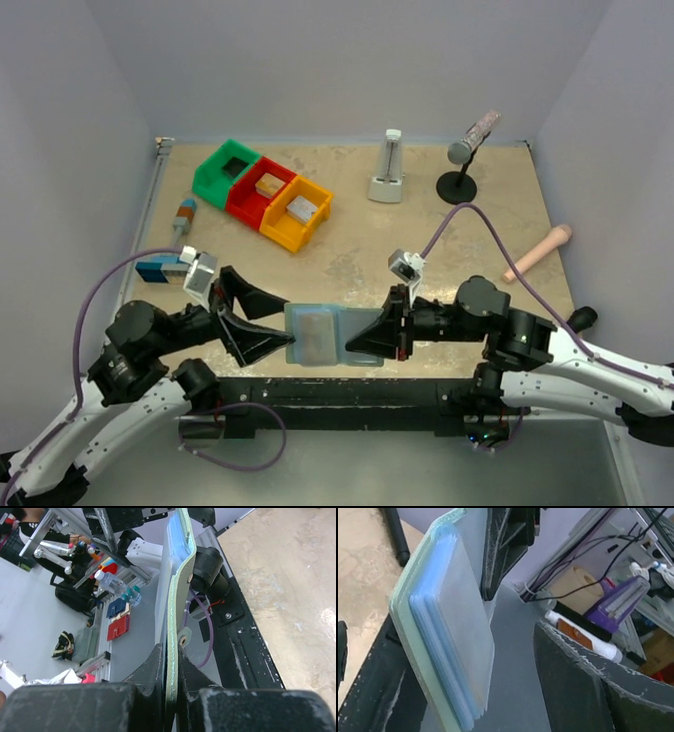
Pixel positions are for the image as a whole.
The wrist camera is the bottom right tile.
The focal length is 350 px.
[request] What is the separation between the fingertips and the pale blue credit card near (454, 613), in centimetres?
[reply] about 1.6 cm
